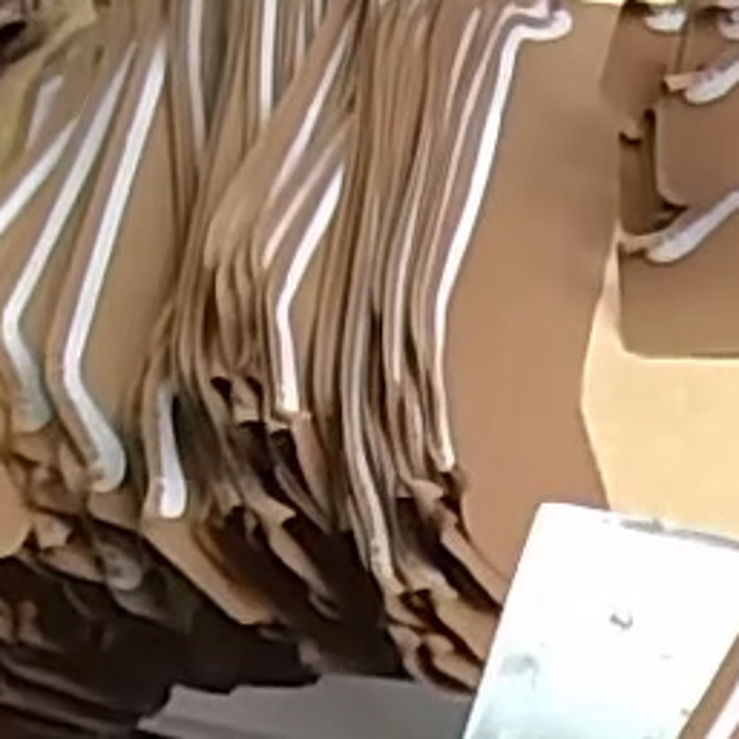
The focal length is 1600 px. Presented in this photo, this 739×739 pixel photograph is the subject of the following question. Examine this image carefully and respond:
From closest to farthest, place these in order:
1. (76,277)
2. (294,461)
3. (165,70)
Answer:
(294,461), (76,277), (165,70)

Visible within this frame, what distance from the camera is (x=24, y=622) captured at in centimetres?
68.1

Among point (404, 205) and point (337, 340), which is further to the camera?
point (404, 205)

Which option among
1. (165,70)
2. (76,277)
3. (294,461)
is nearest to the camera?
(294,461)

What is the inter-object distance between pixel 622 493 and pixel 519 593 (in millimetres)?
183

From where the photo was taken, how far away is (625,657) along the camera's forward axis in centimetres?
54.8

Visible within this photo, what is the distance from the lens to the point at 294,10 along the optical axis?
855 millimetres

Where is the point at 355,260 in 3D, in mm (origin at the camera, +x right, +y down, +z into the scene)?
(-6, -50, 737)

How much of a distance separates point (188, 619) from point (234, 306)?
5.06 inches

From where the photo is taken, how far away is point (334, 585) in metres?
0.67

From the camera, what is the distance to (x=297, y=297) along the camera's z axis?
2.296 ft

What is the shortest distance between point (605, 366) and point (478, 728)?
0.29 metres

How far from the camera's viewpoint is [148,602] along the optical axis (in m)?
0.66

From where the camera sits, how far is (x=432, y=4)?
87.1 centimetres

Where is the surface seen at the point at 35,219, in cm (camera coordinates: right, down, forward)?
(-16.1, -7.3, 79.1)

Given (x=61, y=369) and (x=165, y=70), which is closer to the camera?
(x=61, y=369)

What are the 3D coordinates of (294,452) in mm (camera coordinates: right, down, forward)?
(-30, 33, 659)

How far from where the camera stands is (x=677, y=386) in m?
0.78

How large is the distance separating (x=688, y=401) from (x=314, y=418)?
0.676ft

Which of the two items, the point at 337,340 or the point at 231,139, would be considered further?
the point at 231,139

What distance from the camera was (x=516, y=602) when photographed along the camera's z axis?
567mm

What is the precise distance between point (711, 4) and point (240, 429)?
1.194ft

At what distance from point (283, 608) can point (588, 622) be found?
0.510 ft
